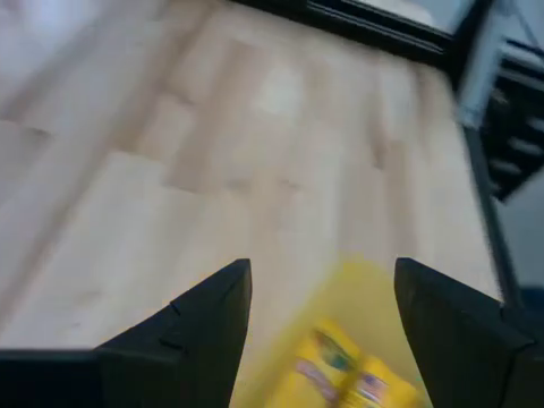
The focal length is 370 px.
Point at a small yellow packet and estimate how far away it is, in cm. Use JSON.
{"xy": [313, 384], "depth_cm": 20.4}
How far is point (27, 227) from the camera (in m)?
0.224
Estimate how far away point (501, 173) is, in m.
0.603
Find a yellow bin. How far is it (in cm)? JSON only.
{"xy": [353, 299], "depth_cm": 24.8}
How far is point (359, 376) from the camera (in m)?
0.204
